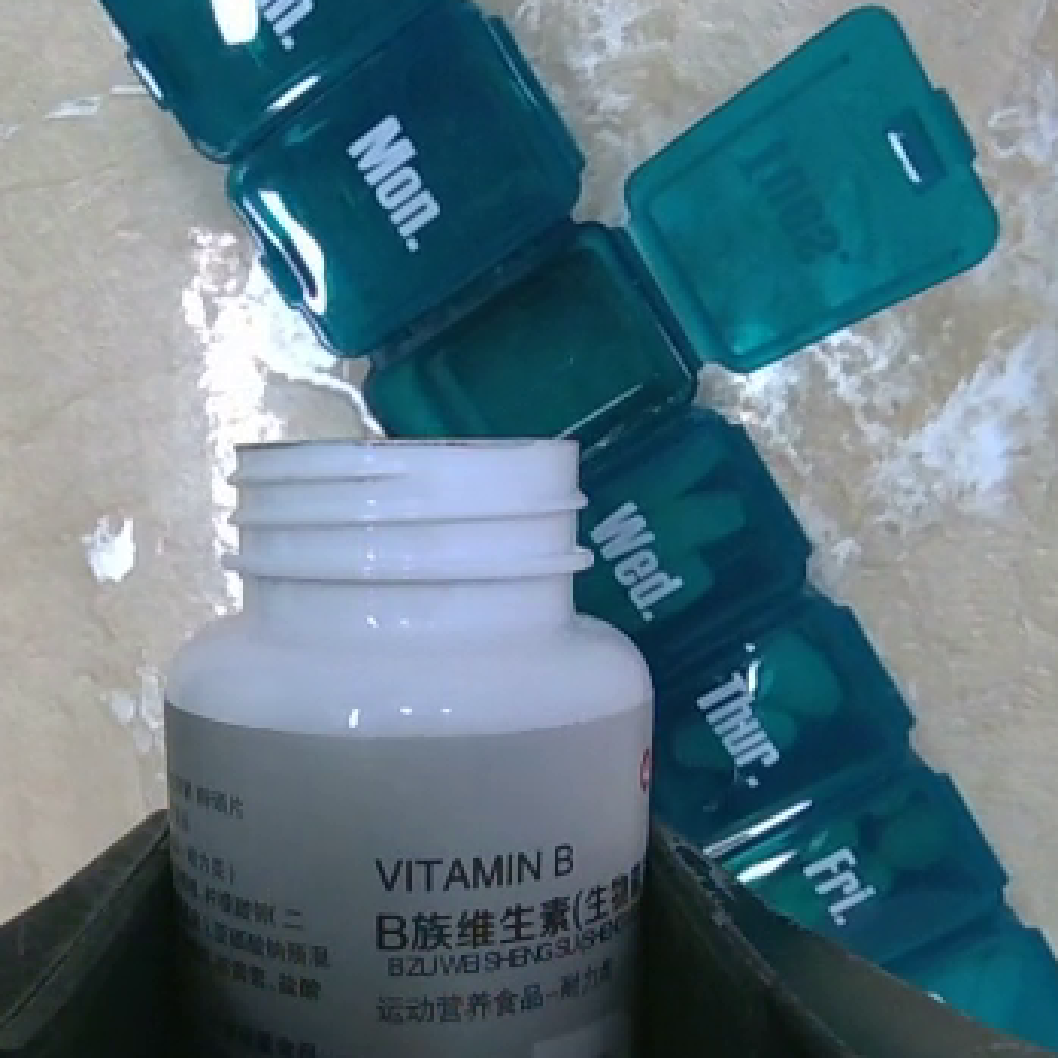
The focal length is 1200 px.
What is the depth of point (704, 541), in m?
0.157
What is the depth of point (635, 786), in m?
0.114
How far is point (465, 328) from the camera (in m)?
0.153
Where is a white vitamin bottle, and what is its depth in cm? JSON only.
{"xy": [410, 744], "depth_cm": 10.1}
